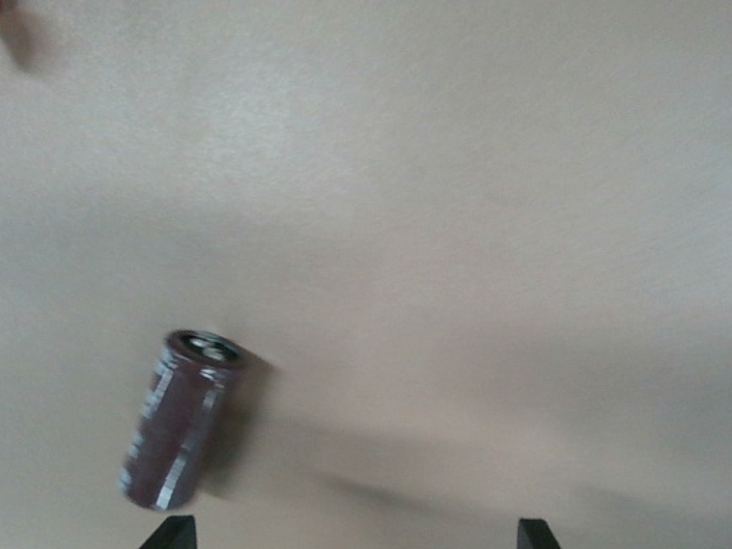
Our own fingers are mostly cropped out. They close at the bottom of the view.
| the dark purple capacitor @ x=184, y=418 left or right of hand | left |
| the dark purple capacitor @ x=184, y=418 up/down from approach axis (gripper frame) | 34 millimeters up |
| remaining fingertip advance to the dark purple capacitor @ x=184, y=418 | 25 millimeters |
